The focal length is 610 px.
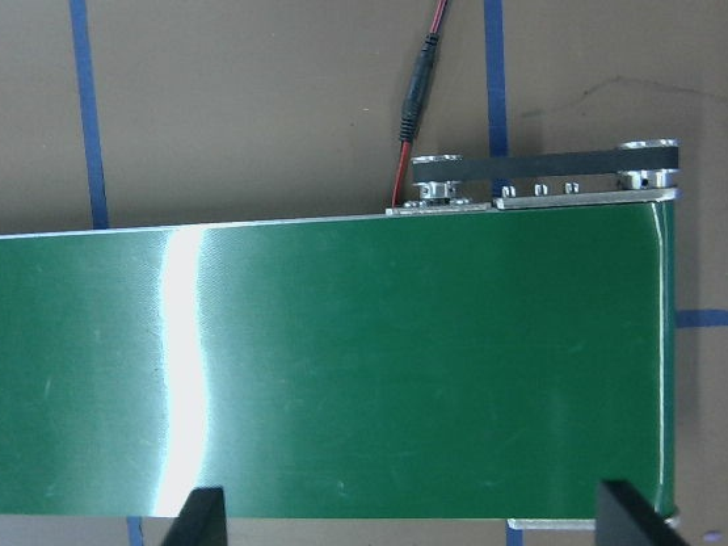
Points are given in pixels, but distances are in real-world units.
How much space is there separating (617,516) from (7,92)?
39.9 cm

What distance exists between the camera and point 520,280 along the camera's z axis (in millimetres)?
282

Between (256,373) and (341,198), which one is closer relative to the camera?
(256,373)

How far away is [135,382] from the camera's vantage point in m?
0.313

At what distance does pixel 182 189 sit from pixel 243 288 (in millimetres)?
101

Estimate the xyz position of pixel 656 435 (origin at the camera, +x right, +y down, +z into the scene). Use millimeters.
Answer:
(138, 76, 285)

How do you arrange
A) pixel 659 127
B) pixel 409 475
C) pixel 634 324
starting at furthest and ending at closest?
pixel 659 127, pixel 409 475, pixel 634 324

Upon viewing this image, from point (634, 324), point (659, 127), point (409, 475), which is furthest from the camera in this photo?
point (659, 127)

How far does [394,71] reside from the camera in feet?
1.120

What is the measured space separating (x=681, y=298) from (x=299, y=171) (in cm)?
22.9

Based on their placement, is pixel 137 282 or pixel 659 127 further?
pixel 659 127

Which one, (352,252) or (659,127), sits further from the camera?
(659,127)

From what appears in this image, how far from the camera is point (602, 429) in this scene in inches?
11.33

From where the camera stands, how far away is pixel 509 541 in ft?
1.216

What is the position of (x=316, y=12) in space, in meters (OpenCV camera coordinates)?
(-0.027, -0.148, 0.342)

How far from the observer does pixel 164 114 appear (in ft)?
1.184

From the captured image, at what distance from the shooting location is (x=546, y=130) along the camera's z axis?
0.336 metres

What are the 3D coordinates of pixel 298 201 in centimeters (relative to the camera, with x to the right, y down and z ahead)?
(-3.9, -4.2, 35.8)

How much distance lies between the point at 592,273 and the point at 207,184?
0.729 feet

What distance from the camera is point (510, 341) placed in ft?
0.942

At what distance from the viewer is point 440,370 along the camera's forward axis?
0.293m

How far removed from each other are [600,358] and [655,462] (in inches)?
2.24

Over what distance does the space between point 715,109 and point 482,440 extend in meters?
0.217
